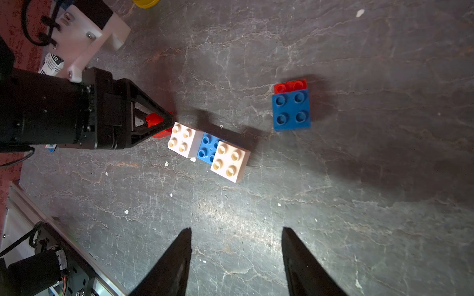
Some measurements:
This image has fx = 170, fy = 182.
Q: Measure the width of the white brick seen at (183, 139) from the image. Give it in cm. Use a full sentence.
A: A gripper closing on the white brick seen at (183, 139) needs an opening of about 4 cm.
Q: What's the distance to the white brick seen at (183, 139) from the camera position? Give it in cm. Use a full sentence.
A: From the viewpoint of this photo, the white brick seen at (183, 139) is 19 cm away.
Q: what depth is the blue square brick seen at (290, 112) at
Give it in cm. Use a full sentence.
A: The range from the camera to the blue square brick seen at (290, 112) is 15 cm.
